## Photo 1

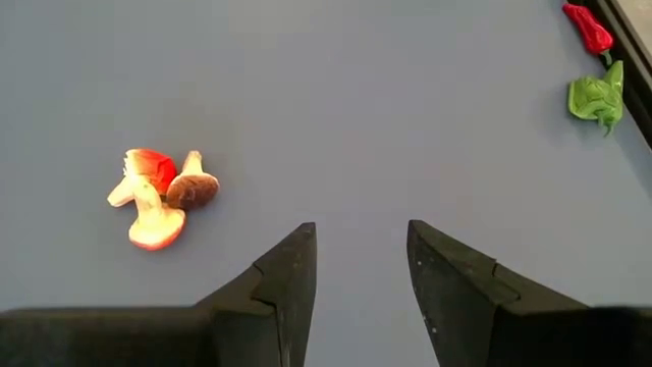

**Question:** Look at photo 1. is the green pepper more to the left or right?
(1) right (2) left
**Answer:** (1)

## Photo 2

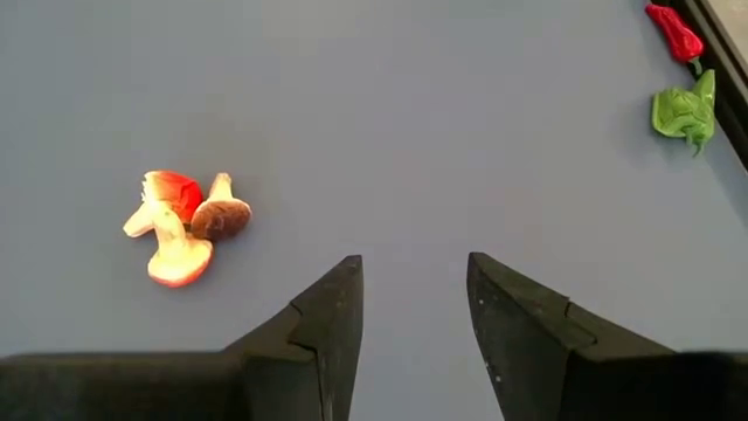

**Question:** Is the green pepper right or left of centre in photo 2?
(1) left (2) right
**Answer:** (2)

